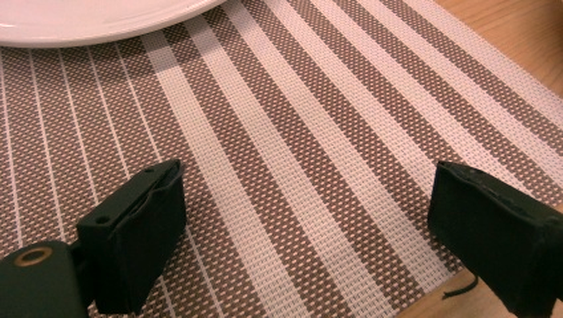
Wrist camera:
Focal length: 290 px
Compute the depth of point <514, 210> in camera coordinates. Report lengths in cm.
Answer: Roughly 6.1cm.
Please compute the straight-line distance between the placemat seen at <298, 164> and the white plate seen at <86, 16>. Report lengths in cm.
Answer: Roughly 13.6cm.
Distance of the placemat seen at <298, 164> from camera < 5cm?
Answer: No.
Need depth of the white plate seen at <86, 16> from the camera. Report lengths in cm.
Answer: Roughly 14.7cm.
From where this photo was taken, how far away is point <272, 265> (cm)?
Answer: Roughly 9.2cm.
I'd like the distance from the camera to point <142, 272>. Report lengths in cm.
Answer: Roughly 6.7cm.
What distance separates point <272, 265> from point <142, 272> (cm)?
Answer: Roughly 4.0cm.
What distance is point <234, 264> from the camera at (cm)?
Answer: Roughly 9.3cm.
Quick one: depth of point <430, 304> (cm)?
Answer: Roughly 8.8cm.
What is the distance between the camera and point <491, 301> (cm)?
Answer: Roughly 8.9cm.
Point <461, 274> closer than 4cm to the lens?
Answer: No.
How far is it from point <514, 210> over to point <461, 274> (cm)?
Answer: Roughly 4.1cm.
